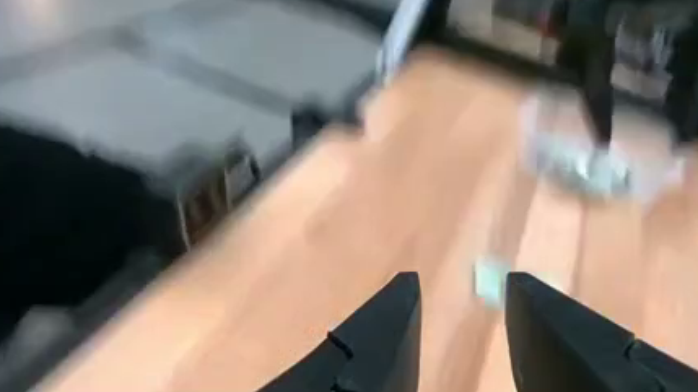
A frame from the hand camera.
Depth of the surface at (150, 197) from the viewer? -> 298 mm
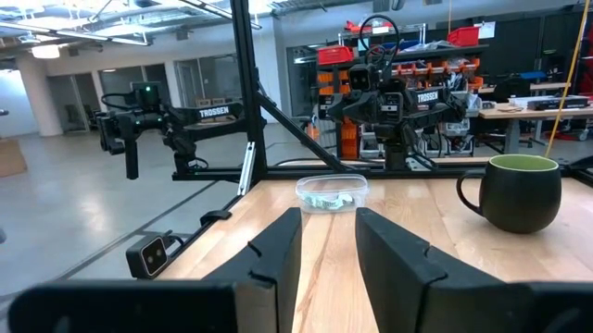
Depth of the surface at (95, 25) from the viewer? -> 4691 mm
